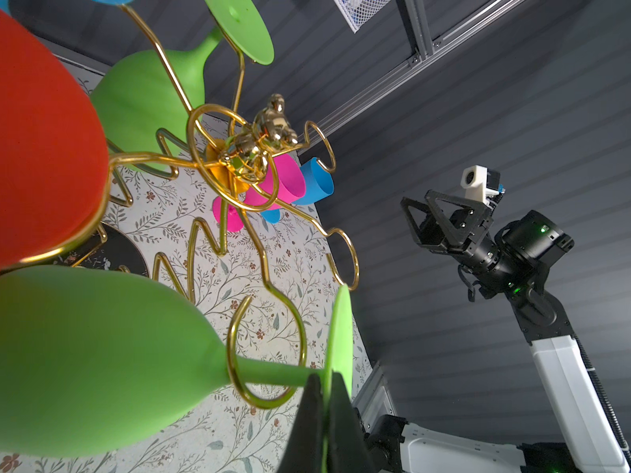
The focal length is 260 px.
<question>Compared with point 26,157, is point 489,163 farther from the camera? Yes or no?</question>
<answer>yes</answer>
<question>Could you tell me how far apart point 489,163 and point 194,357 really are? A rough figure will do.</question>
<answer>My estimate is 0.77m.</answer>
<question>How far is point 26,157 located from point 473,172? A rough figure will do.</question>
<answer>Somewhere around 0.49m.</answer>
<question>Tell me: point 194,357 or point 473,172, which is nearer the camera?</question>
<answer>That would be point 194,357.</answer>
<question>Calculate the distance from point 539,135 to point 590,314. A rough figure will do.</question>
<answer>About 0.40m, straight-line.</answer>
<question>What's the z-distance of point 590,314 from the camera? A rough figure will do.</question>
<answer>Somewhere near 0.58m.</answer>
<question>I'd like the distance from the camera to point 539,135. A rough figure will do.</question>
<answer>Approximately 0.61m.</answer>
